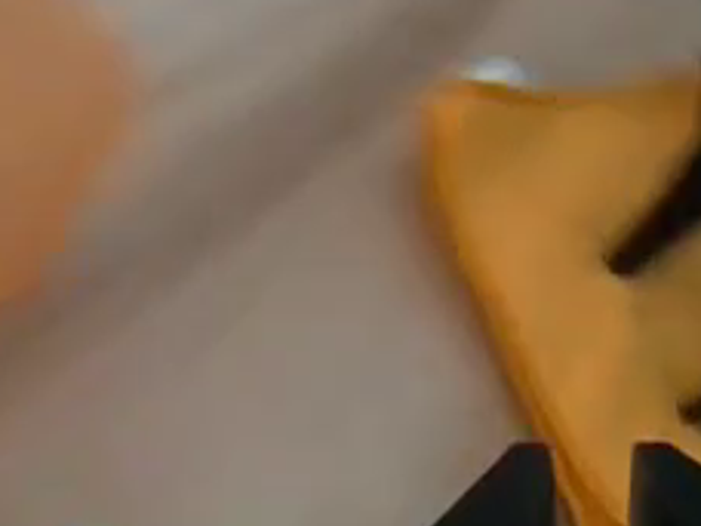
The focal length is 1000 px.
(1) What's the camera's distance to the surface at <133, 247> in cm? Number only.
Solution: 27.2
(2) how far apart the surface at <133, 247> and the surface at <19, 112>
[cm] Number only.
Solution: 4.9
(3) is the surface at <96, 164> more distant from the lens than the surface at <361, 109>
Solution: no
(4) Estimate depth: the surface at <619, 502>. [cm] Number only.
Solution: 27.0
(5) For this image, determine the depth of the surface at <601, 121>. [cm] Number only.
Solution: 36.2
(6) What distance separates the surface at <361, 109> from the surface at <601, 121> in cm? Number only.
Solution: 9.3
